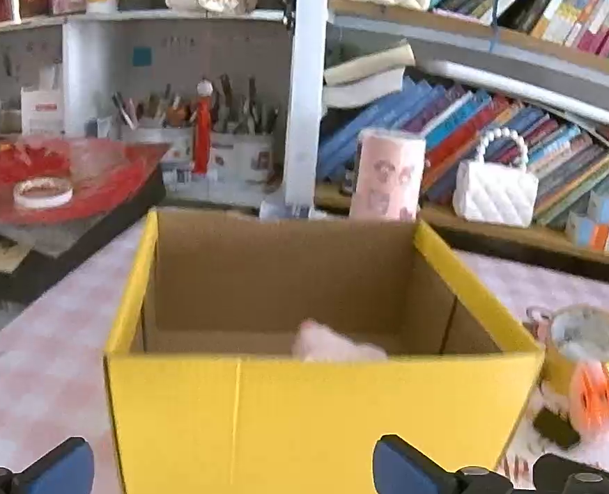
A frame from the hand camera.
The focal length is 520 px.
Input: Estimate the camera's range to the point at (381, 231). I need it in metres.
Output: Roughly 0.450 m.
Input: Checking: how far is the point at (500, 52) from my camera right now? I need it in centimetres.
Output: Close to 75.7 cm.
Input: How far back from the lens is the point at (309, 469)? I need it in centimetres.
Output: About 27.1 cm.
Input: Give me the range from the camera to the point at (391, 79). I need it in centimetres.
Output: Roughly 72.8 cm from the viewpoint.
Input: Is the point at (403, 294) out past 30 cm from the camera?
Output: yep
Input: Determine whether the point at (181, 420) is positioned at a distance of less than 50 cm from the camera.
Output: yep
